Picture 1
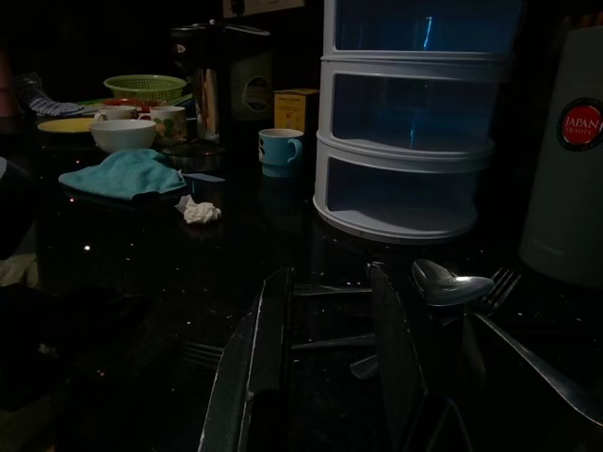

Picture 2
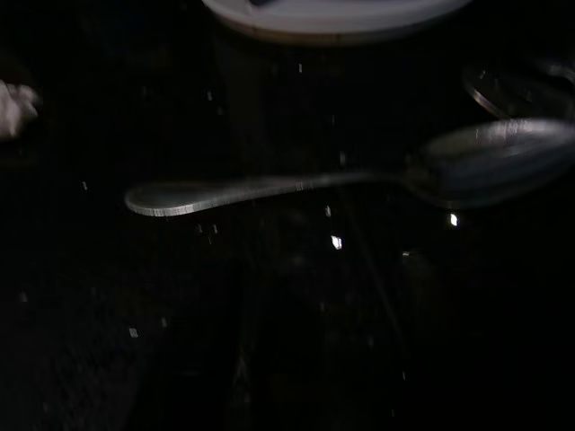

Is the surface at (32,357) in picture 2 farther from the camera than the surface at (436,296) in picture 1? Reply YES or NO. NO.
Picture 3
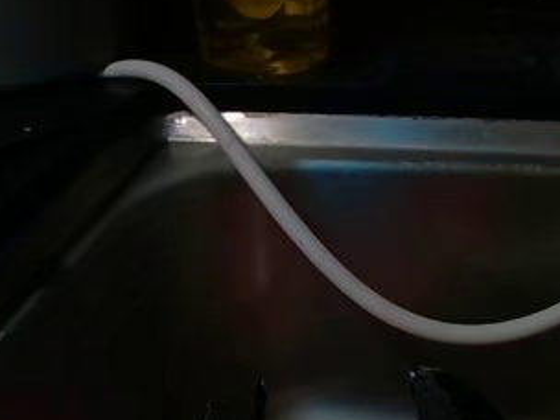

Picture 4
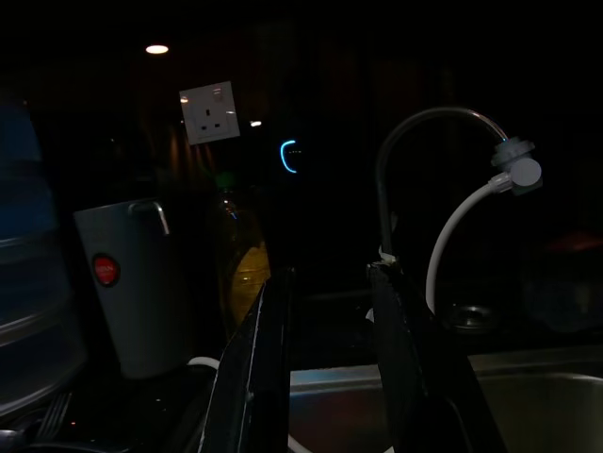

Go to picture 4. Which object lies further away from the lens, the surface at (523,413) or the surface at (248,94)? The surface at (248,94).
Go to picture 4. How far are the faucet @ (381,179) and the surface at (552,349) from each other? 29.9 cm.
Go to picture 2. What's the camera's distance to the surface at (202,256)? 12.4 cm.
